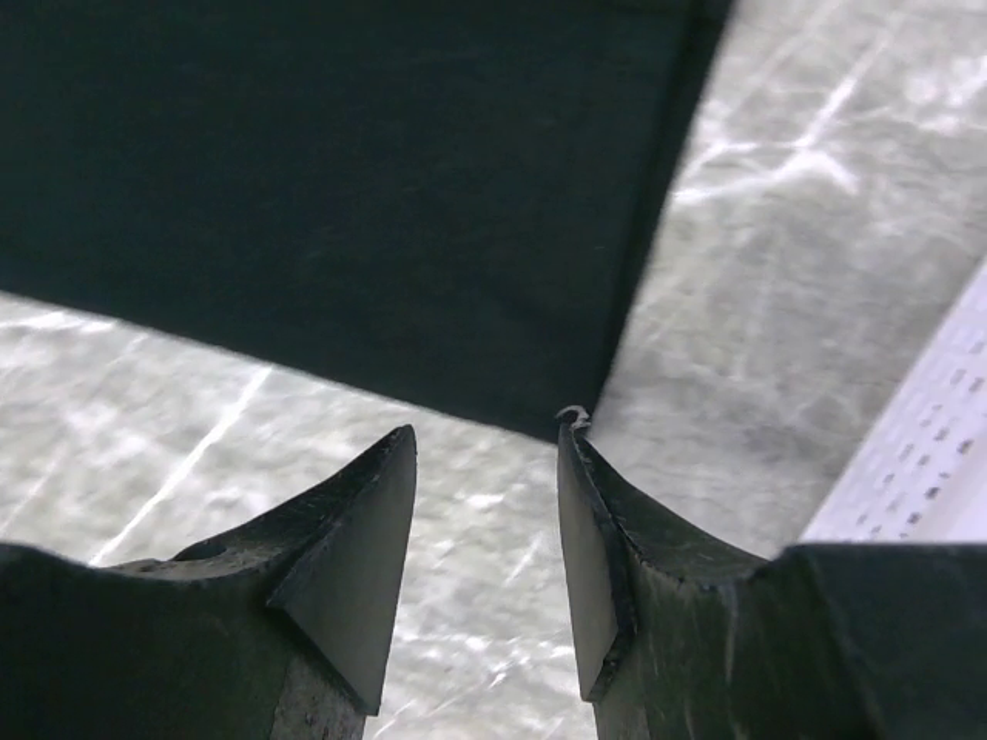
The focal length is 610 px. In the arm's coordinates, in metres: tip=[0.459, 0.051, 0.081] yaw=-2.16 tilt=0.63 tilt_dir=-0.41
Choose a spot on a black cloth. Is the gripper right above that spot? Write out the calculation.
Black cloth: pixel (395, 199)
Where the gripper would land: (517, 371)
Offset right in the image ~ -0.041 m
Offset up in the image ~ 0.058 m
Image right, in the arm's axes = (cos(yaw), sin(yaw)) = (cos(-2.16), sin(-2.16)) = (-0.556, -0.831)
Image up, in the arm's axes = (-sin(yaw), cos(yaw)) = (0.831, -0.556)
Move = offset right * image right + offset up * image up = -0.041 * (-0.556, -0.831) + 0.058 * (0.831, -0.556) = (0.071, 0.002) m
New position = tip + move = (0.459, 0.051) + (0.071, 0.002) = (0.530, 0.053) m
Distance to move = sqrt(0.071**2 + 0.002**2) = 0.071 m
Lined up (within 0.02 m)? 0.071 >= 0.02, so no
